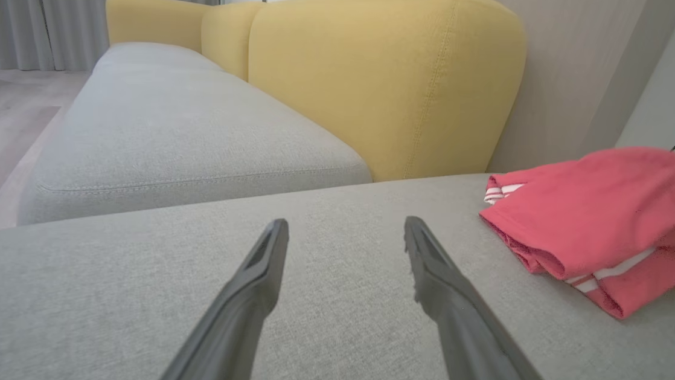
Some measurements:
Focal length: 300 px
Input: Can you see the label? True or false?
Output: false
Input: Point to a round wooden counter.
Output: This photo doesn't show any round wooden counter.
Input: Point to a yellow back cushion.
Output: (380, 79)
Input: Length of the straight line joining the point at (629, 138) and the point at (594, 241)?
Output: 63.5cm
